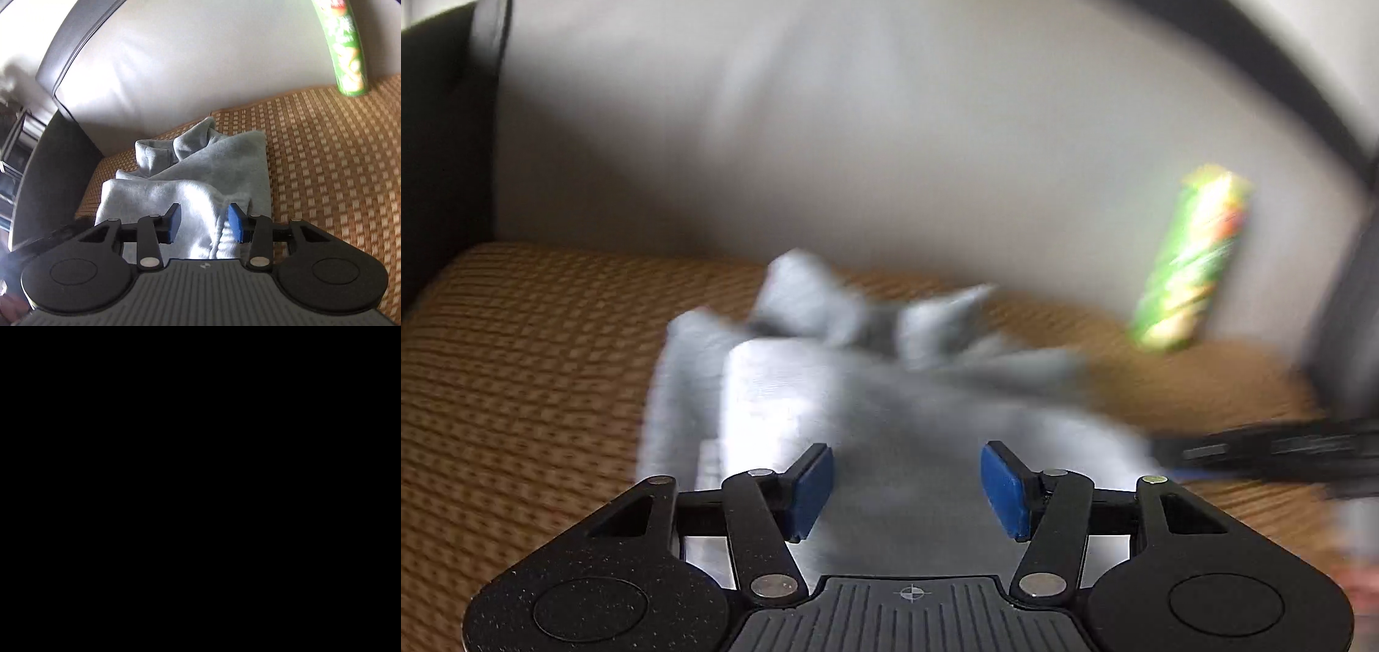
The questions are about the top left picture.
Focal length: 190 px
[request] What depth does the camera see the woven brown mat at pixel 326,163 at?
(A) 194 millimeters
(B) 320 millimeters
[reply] A
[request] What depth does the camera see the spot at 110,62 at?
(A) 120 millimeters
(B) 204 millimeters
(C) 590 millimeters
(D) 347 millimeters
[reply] D
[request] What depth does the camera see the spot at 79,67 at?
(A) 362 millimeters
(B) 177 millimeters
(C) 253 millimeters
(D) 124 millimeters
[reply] A
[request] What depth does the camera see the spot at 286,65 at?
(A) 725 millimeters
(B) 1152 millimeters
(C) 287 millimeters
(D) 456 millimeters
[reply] C
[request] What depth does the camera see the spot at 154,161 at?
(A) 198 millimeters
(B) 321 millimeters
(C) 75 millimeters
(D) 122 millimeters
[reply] B
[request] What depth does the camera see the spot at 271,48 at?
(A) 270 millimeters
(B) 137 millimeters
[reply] A
